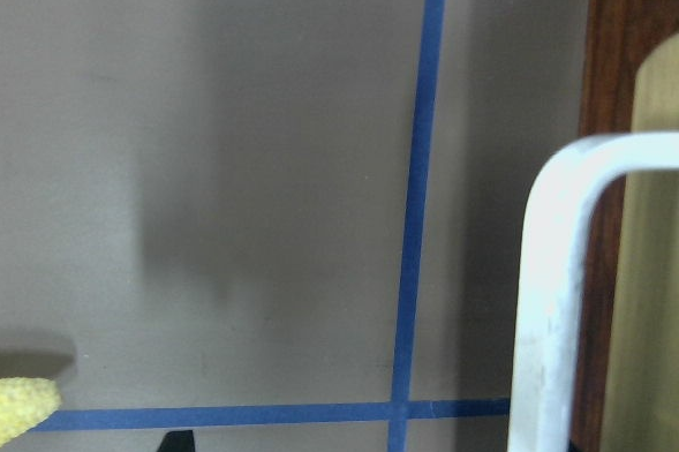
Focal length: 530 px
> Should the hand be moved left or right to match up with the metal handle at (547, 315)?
The answer is right.
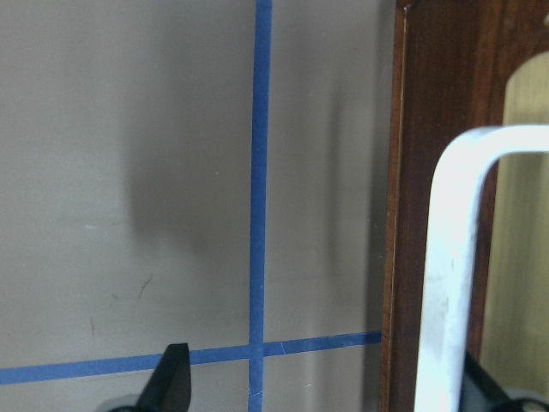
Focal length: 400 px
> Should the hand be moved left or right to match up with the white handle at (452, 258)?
The answer is right.
